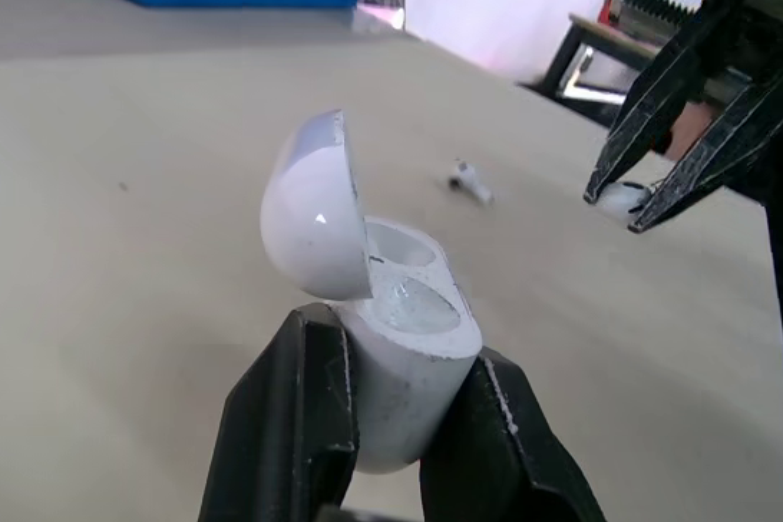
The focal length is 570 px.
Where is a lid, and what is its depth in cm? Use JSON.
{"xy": [313, 227], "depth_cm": 7.0}
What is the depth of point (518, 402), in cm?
7.0
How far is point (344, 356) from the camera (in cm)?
7.2
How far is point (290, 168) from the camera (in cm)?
6.9
